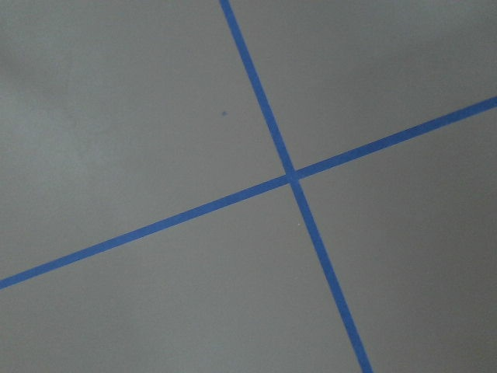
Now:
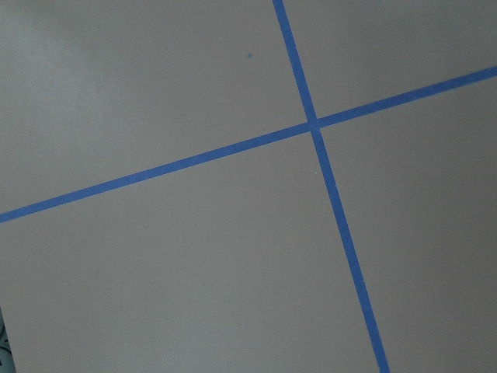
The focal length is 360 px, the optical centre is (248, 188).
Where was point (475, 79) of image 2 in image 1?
[449, 121]
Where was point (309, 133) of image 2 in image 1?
[288, 185]
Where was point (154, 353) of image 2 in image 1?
out of view
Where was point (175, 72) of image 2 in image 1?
[153, 134]
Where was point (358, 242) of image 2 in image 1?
[346, 292]
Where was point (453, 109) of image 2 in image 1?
[429, 152]
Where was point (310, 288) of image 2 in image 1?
[301, 343]
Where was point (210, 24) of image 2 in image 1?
[185, 85]
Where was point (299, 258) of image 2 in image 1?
[288, 312]
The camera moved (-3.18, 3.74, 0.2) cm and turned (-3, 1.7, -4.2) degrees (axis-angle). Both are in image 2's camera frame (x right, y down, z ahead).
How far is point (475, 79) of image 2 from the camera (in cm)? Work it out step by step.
Same point in image 1: (449, 121)
Lens distortion: small
With the camera's turn undone = (449, 121) rotated by (3, -1.7, 4.2) degrees = (442, 117)
Disparity in y = 117 − 79 = 38 px
Pixels from centre = 117 − 188 = -71 px
Depth = (focal length × move down − pixels from centre × move ahead) / disparity = (360 × 3.74 − (-71) × 0.2) / 38 = (1346.4 − (-14.2)) / 38 = 1360.6 / 38 = 35.8 cm
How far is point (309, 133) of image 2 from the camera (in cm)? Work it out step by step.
Same point in image 1: (288, 185)
Lens distortion: small
With the camera's turn undone = (288, 185) rotated by (3, -1.7, 4.2) degrees = (278, 169)
Disparity in y = 169 − 133 = 36 px
Pixels from centre = 169 − 188 = -19 px
Depth = (focal length × move down − pixels from centre × move ahead) / disparity = (360 × 3.74 − (-19) × 0.2) / 36 = (1346.4 − (-3.8)) / 36 = 1350.2 / 36 = 37.5 cm
